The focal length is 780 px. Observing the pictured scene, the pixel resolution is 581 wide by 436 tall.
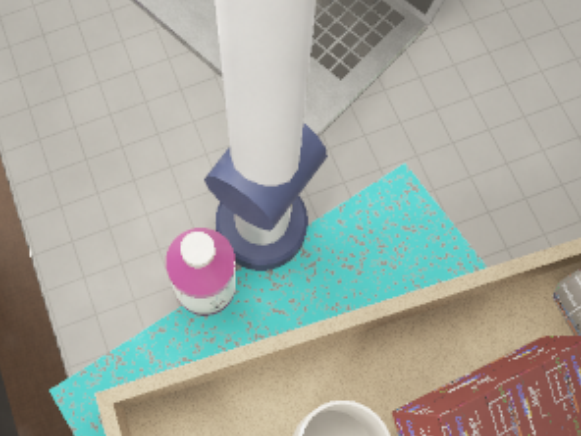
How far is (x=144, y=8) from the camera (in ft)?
3.036

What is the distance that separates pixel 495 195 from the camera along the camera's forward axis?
0.890 m

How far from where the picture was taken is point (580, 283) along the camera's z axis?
74.6 cm

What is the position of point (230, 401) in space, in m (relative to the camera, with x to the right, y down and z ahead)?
(-0.062, 0.188, 0.802)

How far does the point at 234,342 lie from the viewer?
82.3cm

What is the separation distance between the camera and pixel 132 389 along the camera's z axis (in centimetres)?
72.9

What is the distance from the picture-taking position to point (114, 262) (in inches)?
33.11

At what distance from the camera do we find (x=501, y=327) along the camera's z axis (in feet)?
2.766

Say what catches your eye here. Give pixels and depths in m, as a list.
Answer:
- bottle (203, 270): 0.707 m

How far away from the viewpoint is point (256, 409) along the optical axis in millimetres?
802
